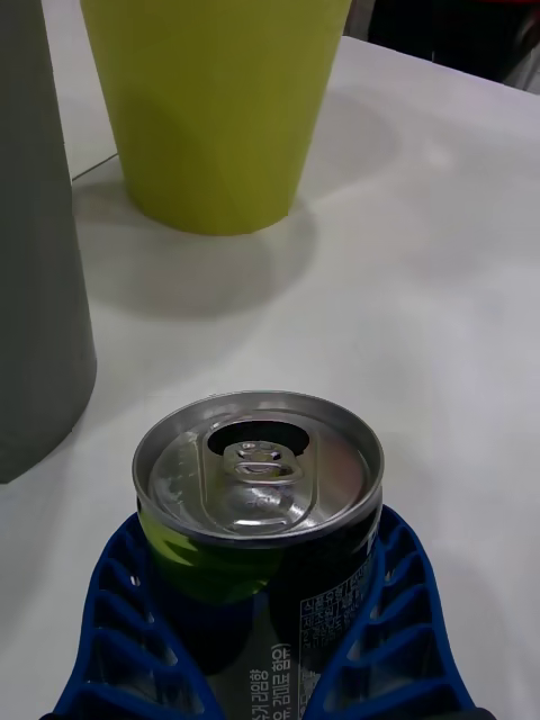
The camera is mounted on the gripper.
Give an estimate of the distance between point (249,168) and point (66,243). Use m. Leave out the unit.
0.178

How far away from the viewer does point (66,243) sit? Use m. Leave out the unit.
0.188

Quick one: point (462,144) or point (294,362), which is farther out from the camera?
point (462,144)

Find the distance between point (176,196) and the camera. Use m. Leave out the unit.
0.340

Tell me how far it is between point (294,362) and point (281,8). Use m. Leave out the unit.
0.203

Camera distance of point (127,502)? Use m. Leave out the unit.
0.231

